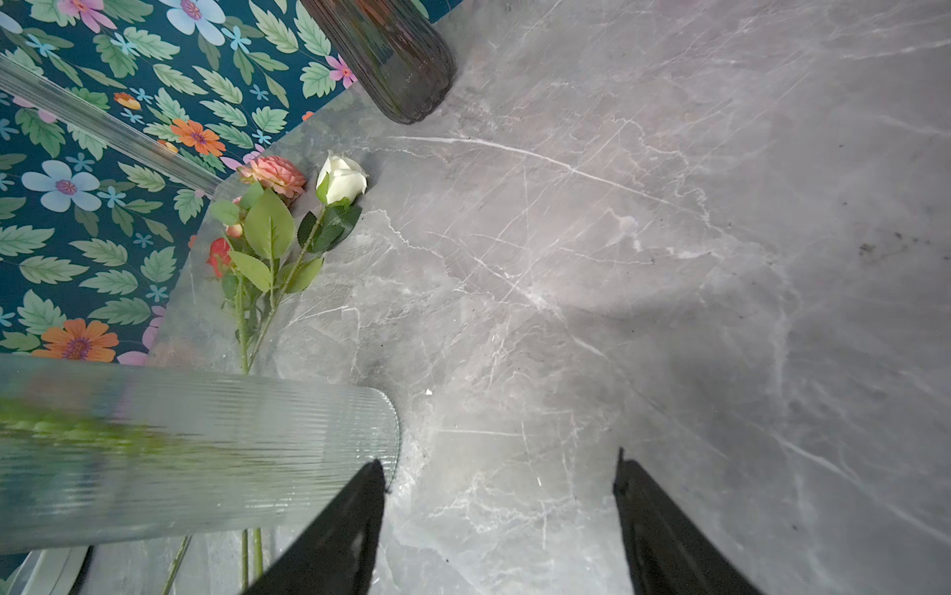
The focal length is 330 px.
(1) Picture-wise, is the vase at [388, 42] up or down from the white rose?
Solution: Up
(2) With the vase held still, would the gripper need to move right to line up with it? Return a boolean.
Solution: False
(3) Looking at this shot, are the fingertips on the left side of the white rose? Return a boolean.
Solution: False
